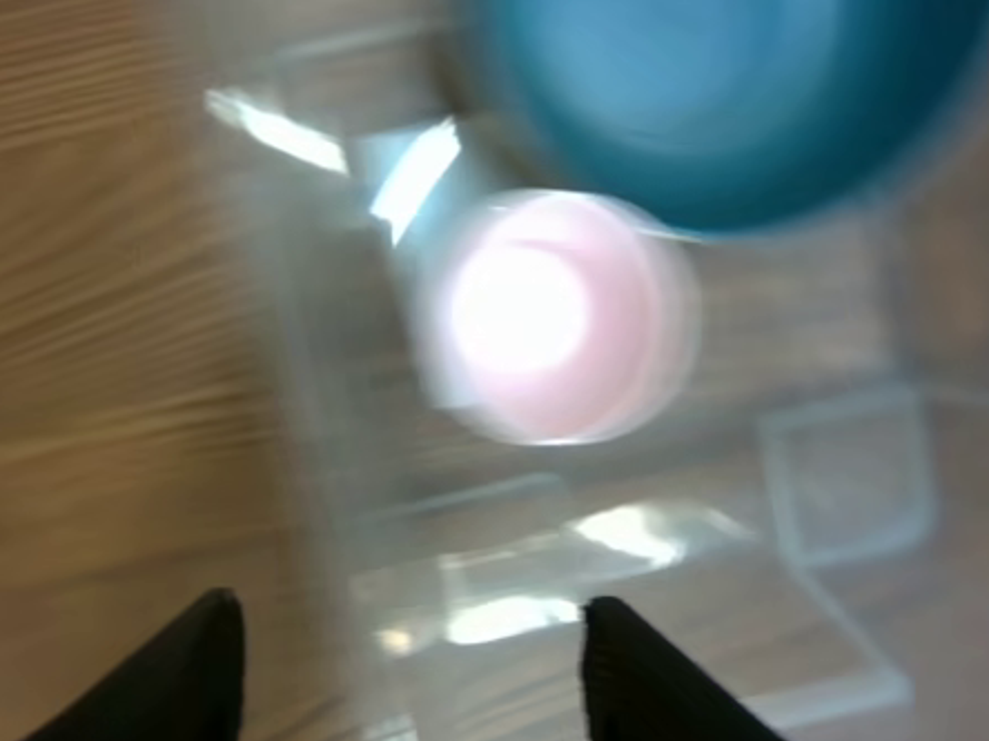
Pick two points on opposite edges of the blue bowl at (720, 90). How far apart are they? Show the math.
Actual size ~ 16.9 cm
Opposite edges: (482, 100), (952, 100)
Size in pixels = 952 - 482 = 470 px
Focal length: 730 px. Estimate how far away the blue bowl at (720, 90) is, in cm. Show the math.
Distance from the camera = focal length * actual size / size in pixels = 730 * 16.9 / 470 = 26.2 cm
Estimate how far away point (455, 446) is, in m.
0.339
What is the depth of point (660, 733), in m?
0.067
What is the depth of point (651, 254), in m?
0.218
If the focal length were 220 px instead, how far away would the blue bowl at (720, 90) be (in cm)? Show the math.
Distance from the camera = focal length * actual size / size in pixels = 220 * 16.9 / 470 = 7.9 cm
